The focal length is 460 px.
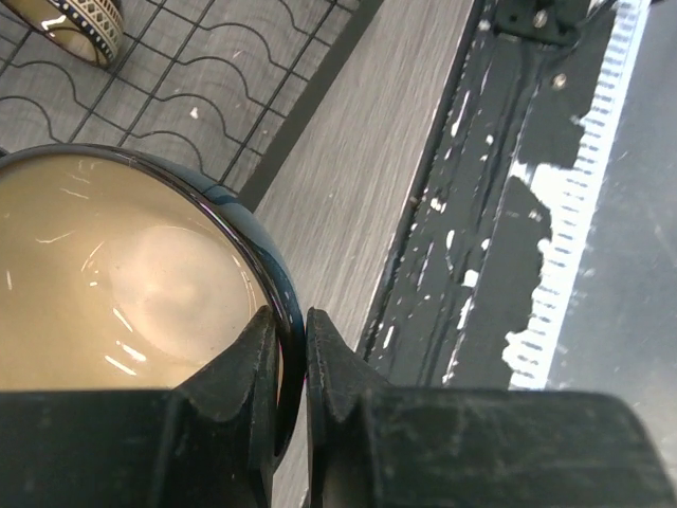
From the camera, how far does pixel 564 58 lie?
38.9 centimetres

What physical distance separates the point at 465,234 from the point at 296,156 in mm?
148

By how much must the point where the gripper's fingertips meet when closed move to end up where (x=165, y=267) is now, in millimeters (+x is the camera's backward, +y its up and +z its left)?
(-31, 13, 54)

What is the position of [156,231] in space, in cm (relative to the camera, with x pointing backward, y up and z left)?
(-17.4, 0.9, 7.2)

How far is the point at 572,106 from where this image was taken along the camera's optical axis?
0.38m

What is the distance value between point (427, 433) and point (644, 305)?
39.4 cm

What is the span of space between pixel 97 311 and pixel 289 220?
0.20 metres

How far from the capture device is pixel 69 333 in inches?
6.72

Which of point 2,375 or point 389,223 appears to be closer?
point 2,375

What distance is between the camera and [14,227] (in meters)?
0.14

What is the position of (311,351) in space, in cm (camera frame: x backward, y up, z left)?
(-9.8, -2.1, 0.6)

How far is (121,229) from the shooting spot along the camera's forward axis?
0.17 meters

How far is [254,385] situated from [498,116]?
363 mm

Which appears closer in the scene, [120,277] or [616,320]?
[120,277]

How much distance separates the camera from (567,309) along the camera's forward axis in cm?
35.6

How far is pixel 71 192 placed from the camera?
14.3cm

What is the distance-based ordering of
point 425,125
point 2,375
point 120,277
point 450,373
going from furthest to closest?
point 425,125
point 450,373
point 120,277
point 2,375

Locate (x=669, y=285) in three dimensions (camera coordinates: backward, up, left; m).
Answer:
(-0.361, -0.023, -0.245)

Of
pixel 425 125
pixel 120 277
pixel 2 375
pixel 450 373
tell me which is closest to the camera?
pixel 2 375

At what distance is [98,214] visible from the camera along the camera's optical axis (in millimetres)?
157

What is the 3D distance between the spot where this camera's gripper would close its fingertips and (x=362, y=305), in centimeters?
21.1

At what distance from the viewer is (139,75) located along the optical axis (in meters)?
0.36

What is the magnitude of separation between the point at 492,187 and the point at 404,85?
111mm

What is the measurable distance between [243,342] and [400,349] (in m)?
0.26

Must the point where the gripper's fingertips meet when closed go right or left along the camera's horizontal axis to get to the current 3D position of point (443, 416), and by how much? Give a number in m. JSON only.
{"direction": "right", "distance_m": 0.024}

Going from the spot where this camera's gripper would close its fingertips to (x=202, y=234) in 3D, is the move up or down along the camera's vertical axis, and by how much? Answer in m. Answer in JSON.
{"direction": "up", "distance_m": 0.026}
